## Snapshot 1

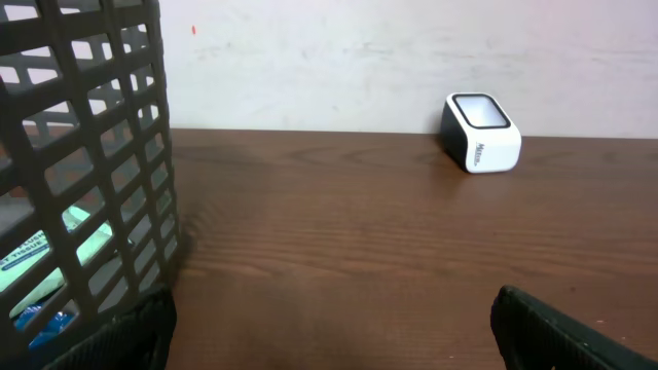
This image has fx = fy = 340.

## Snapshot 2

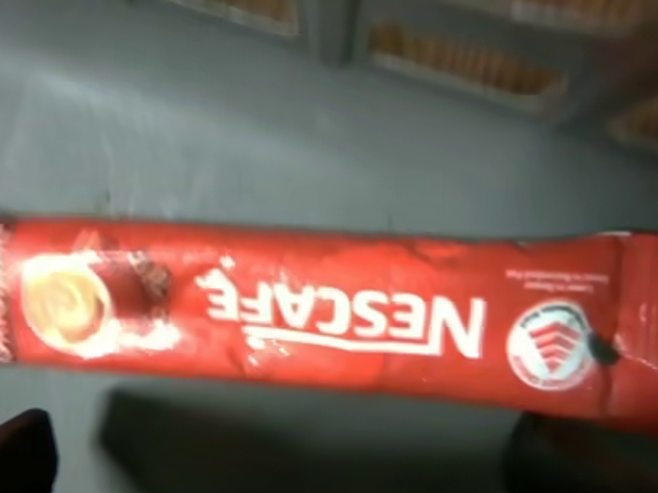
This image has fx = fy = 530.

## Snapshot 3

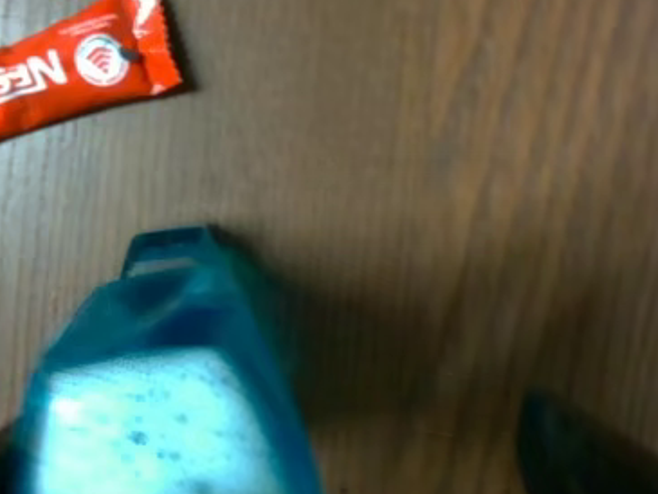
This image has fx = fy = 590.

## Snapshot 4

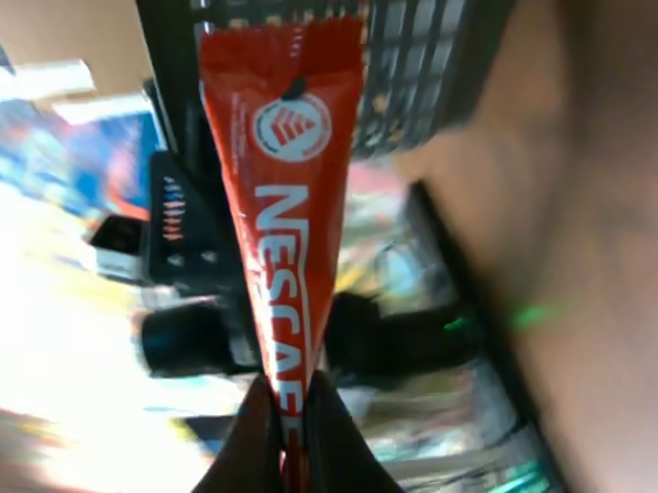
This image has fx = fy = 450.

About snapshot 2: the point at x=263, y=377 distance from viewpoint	9.2 centimetres.
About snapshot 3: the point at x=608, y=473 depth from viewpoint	7.2 centimetres.
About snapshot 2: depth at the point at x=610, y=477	7.3 centimetres.
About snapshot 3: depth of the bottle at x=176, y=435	6.3 centimetres.
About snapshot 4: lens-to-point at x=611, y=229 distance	28.1 centimetres.
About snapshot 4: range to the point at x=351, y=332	40.0 centimetres.
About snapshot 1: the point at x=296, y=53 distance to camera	54.9 centimetres.
